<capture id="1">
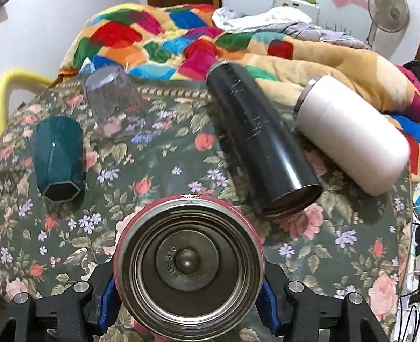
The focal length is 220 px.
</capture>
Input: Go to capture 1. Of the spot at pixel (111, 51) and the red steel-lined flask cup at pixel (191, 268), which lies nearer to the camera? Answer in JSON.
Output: {"answer": "red steel-lined flask cup at pixel (191, 268)"}
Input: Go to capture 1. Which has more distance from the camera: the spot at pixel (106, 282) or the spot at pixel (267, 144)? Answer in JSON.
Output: {"answer": "spot at pixel (267, 144)"}
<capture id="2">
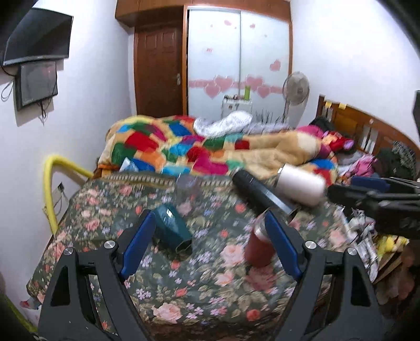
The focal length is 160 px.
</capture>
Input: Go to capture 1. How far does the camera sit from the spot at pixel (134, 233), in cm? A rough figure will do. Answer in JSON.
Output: {"answer_cm": 7}
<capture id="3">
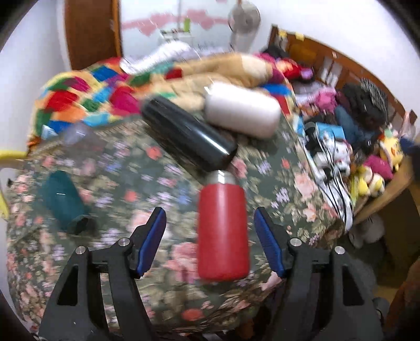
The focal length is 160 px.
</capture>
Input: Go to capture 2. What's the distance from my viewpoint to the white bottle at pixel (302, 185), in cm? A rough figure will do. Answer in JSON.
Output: {"answer_cm": 37}
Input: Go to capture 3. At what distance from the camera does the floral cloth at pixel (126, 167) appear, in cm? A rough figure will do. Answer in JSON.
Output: {"answer_cm": 25}
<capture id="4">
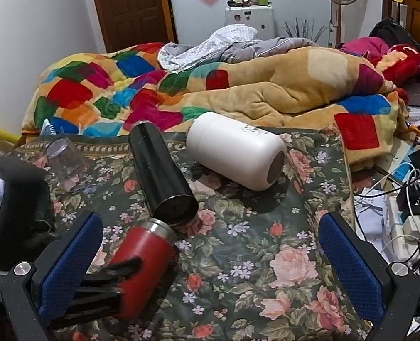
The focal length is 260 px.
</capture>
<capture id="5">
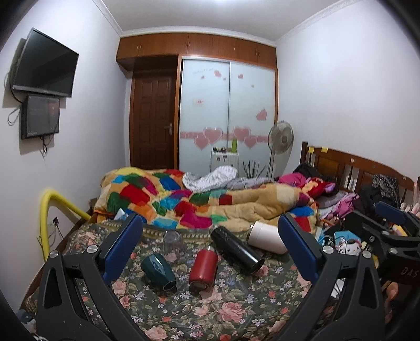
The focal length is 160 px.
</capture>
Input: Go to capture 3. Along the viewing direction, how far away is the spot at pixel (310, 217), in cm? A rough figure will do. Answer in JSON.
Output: {"answer_cm": 22}
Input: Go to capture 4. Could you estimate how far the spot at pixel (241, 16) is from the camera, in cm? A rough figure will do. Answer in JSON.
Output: {"answer_cm": 157}
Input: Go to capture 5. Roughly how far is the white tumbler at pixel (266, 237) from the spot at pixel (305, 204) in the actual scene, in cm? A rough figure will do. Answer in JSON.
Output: {"answer_cm": 60}
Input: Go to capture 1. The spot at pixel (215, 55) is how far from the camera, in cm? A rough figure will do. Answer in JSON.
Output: {"answer_cm": 54}
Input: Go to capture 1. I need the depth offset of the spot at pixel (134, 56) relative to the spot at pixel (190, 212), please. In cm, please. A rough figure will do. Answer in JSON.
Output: {"answer_cm": 46}
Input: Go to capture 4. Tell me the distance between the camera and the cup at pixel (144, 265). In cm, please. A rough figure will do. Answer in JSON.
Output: {"answer_cm": 25}
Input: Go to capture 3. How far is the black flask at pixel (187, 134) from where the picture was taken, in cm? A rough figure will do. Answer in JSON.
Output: {"answer_cm": 22}
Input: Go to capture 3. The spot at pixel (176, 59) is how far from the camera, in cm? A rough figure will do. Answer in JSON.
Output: {"answer_cm": 64}
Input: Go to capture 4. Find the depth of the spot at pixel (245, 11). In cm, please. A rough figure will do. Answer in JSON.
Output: {"answer_cm": 154}
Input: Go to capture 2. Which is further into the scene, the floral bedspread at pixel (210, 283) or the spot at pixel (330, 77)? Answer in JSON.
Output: {"answer": "spot at pixel (330, 77)"}
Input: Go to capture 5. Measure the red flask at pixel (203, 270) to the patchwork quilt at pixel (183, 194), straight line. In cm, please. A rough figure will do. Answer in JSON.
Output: {"answer_cm": 69}
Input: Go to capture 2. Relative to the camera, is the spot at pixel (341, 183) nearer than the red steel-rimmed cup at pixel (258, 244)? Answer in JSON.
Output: {"answer": false}
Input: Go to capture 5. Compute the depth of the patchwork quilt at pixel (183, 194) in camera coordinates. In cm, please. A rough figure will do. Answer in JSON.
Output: {"answer_cm": 100}
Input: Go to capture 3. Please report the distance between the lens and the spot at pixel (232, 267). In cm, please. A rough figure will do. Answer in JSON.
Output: {"answer_cm": 12}
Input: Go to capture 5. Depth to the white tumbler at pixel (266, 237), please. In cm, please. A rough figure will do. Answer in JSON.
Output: {"answer_cm": 44}
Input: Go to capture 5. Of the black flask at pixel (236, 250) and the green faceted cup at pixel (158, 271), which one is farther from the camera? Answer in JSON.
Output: {"answer": "black flask"}
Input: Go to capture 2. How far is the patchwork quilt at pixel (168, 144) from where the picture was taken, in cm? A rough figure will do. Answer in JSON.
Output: {"answer_cm": 90}
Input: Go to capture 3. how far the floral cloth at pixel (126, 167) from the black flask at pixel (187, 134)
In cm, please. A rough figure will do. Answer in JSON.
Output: {"answer_cm": 12}
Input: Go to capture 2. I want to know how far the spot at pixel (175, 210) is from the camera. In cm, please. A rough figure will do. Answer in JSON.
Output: {"answer_cm": 32}
